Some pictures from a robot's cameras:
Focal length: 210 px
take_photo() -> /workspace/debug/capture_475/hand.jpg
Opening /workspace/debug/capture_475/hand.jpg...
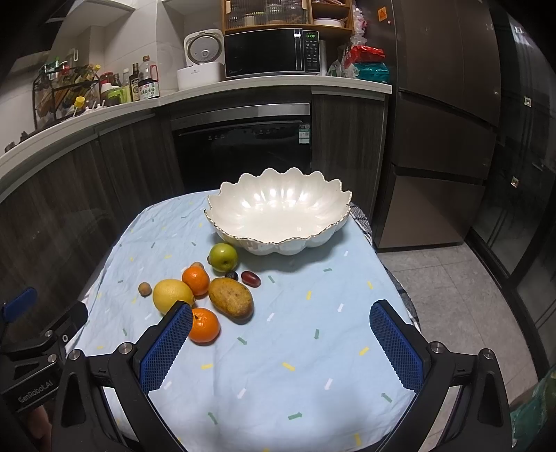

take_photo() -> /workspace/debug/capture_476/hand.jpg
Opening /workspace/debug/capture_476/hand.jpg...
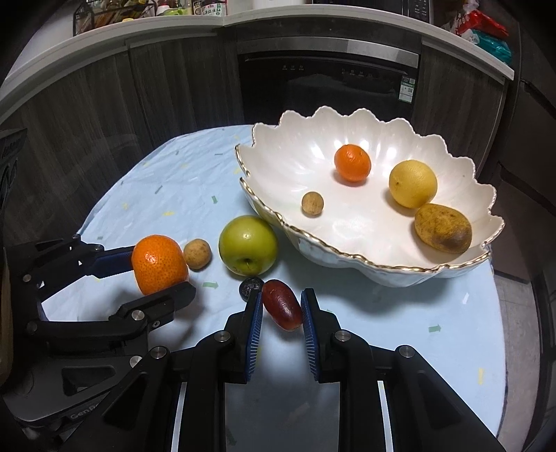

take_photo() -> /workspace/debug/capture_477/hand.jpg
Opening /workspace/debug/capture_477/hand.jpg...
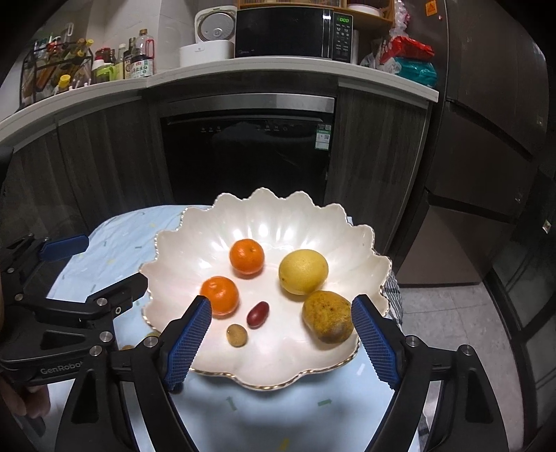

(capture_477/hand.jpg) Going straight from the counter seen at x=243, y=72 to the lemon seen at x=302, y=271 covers 60.8 centimetres.
